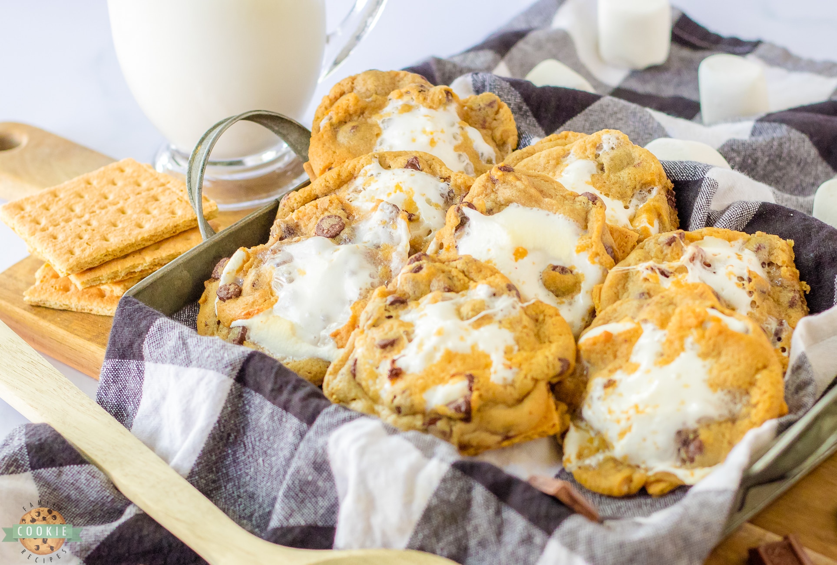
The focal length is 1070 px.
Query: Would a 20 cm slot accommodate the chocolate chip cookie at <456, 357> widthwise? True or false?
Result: true
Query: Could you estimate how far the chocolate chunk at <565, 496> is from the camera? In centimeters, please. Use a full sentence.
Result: From the lens, the chocolate chunk at <565, 496> is about 30.0 cm away.
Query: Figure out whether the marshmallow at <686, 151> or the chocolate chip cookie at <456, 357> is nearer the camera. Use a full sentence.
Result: Looking at the chocolate chip cookie at <456, 357> and the marshmallow at <686, 151>, what sits nearer the lens is the chocolate chip cookie.
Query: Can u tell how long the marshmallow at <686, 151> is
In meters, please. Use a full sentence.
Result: Physically, the marshmallow at <686, 151> is about 0.038 m in length.
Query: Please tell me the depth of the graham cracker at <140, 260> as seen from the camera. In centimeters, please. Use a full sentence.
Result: In this image, the depth of the graham cracker at <140, 260> is roughly 45.8 cm.
